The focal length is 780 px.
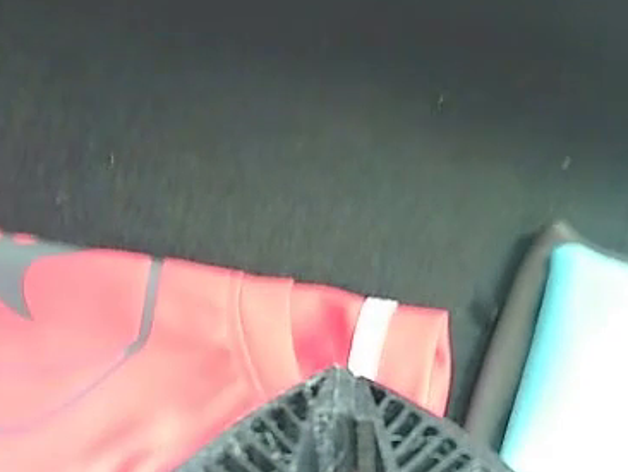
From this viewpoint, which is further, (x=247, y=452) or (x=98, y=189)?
(x=98, y=189)

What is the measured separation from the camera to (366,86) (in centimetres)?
30.8

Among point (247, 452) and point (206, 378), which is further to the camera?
point (206, 378)

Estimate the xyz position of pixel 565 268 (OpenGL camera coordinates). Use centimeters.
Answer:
(9.1, -1.2, -27.5)

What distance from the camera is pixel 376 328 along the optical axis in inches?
11.03

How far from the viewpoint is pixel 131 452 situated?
255 millimetres

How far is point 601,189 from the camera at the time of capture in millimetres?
302

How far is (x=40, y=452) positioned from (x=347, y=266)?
0.120m

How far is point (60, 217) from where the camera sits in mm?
289

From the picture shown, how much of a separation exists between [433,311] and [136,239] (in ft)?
0.365

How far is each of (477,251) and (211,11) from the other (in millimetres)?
139

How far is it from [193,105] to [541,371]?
16.2 centimetres

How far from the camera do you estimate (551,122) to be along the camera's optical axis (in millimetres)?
308

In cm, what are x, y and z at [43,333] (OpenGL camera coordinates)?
(-9.1, -3.3, -27.1)

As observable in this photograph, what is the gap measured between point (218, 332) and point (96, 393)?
0.144ft

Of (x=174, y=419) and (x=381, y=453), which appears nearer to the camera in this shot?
(x=381, y=453)

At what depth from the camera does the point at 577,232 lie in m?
0.296

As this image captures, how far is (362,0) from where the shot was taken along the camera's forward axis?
317mm

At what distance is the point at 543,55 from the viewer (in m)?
0.315

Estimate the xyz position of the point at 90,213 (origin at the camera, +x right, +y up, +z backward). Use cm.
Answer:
(-8.0, 0.8, -29.0)
